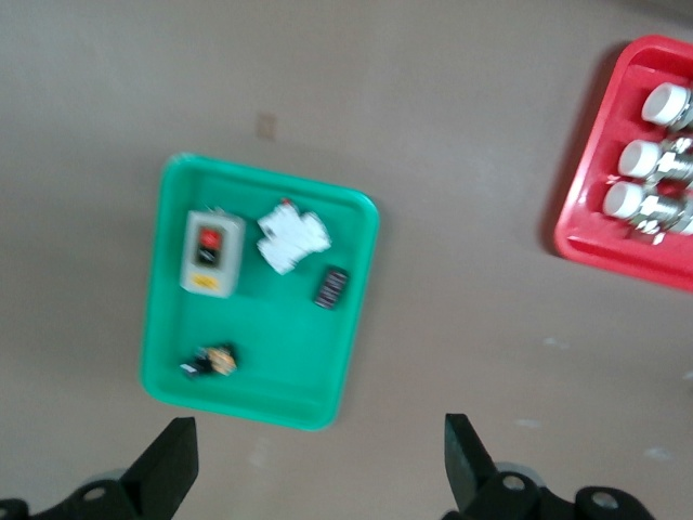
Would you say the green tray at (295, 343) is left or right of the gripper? left
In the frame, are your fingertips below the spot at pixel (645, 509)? no
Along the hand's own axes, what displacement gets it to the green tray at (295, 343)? 65 millimetres left, 81 millimetres down, 402 millimetres forward
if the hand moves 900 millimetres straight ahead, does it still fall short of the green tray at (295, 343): no
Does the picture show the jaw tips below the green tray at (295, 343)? yes
